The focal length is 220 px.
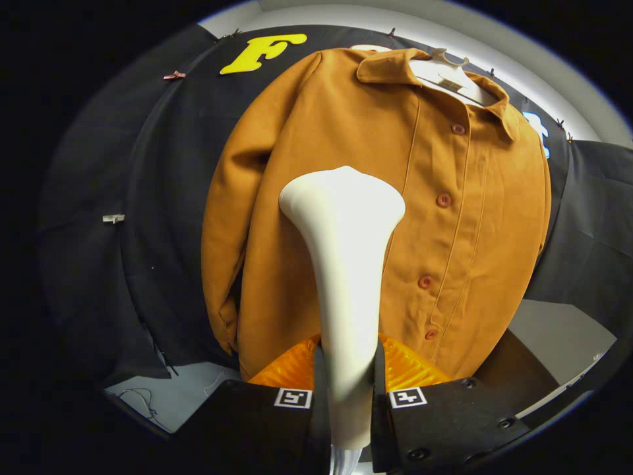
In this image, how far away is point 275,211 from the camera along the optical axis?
20.5 cm

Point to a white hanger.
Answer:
[449, 76]

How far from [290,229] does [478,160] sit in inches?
8.81

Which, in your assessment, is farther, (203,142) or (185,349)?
(185,349)

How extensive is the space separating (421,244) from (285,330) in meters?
0.177

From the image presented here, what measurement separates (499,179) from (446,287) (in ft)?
0.539

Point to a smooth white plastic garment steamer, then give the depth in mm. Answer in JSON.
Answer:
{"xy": [343, 264], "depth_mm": 114}

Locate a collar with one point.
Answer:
[388,68]

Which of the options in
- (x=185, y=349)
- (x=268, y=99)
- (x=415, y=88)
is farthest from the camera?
(x=185, y=349)

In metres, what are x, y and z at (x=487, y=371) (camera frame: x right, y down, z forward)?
(0.240, 0.228, 0.178)

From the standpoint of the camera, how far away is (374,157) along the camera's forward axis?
7.74 inches

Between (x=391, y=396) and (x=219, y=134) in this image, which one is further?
(x=219, y=134)

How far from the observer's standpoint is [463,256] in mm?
193

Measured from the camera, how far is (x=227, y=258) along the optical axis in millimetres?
222

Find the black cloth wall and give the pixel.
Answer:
(142, 231)

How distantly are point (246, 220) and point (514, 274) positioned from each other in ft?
1.066

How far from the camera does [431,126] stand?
7.05 inches

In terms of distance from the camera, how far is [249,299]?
0.211m

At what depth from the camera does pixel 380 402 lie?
0.059m

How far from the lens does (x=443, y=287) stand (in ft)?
0.649

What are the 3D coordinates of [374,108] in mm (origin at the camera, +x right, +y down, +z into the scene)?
(55, -162, 189)
